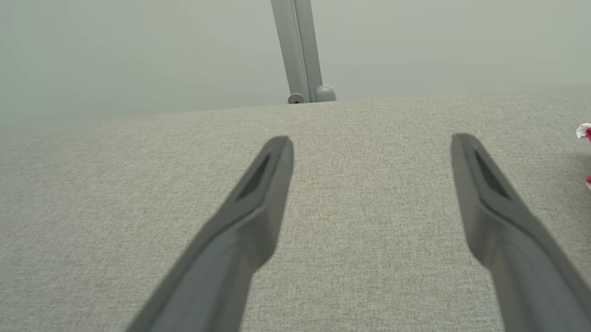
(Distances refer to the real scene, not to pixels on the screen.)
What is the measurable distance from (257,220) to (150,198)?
31.7 cm

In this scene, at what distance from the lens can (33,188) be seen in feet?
1.41

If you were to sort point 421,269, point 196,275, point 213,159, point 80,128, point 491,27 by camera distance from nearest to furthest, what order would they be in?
point 196,275 → point 421,269 → point 213,159 → point 80,128 → point 491,27

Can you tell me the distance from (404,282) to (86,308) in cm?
21.2

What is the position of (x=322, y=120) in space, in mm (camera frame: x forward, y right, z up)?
(454, 31, 51)

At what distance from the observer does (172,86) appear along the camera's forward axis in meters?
0.86

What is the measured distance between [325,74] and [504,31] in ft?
1.19

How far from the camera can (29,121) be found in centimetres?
95.8

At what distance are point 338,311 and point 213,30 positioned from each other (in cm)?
64.9

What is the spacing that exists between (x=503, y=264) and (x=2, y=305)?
1.148 feet

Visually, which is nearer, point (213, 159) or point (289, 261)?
point (289, 261)

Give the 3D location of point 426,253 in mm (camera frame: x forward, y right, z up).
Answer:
(276, 91, -61)

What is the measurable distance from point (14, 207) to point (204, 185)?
0.18 m

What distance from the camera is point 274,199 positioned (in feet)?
0.31

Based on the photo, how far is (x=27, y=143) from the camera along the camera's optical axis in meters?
0.54

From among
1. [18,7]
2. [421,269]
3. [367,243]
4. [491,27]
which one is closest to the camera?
[421,269]

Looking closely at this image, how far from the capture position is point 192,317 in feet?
0.22

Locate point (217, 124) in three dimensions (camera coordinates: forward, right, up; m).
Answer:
(0.489, -0.091, 0.050)

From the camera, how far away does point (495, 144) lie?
35.9cm

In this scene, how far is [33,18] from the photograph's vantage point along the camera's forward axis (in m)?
0.81

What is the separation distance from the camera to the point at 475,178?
0.286 feet

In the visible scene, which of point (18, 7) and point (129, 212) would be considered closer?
point (129, 212)

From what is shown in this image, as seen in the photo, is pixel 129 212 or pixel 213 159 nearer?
pixel 129 212
